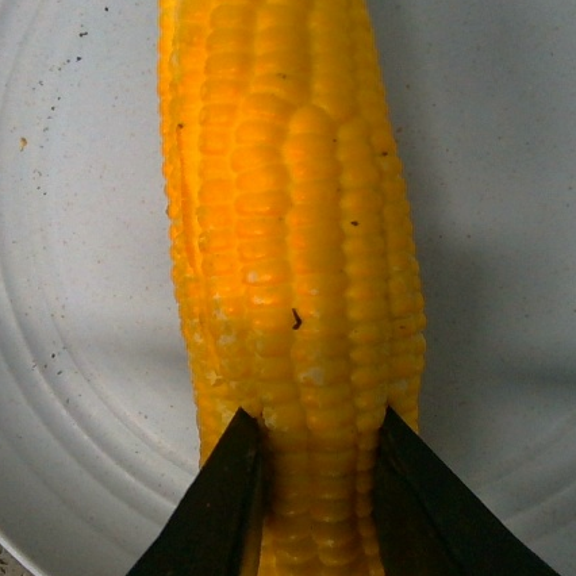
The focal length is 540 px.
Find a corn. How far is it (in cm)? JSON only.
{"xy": [298, 273], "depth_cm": 8.2}
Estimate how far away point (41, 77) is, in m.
0.13
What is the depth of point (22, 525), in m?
0.13
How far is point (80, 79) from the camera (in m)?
0.13
